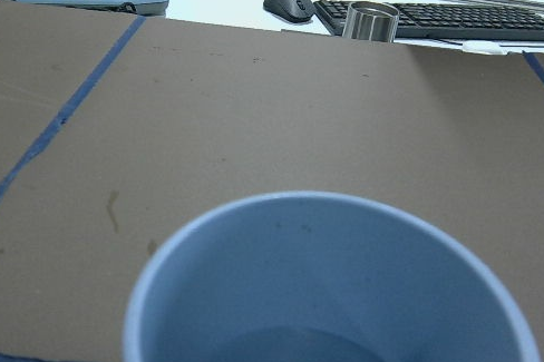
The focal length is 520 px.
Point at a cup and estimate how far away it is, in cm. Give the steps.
Location: (370, 21)
Endpoints: (346, 18), (397, 24)
Size in pixels = sqrt((397 - 346)**2 + (24 - 18)**2) = 51 px
Real size ~ 5.6 cm
Distance from the camera = focal length * real size / size in pixels = 520 * 5.6 / 51 = 57.1 cm
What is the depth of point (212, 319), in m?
0.186
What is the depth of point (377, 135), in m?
0.380
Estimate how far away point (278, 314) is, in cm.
19.7
